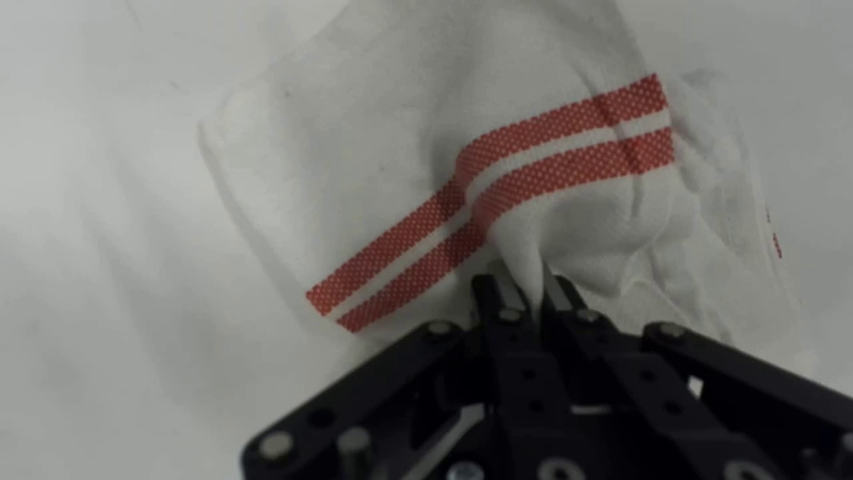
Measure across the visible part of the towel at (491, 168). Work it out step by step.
True size ≈ 20.3 cm
Opposite edges: (200, 146), (760, 190)
Size in the image = √((760 − 200)² + (190 − 146)²) = 562 px
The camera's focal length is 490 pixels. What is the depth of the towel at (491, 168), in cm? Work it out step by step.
Depth = focal length × true size ÷ size in the image = 490 × 20.3 ÷ 562 = 17.7 cm
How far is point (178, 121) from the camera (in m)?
0.176
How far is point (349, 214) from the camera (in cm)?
17.9
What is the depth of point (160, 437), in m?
0.207
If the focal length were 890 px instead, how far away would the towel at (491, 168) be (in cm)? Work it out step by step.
Depth = focal length × true size ÷ size in the image = 890 × 20.3 ÷ 562 = 32.1 cm
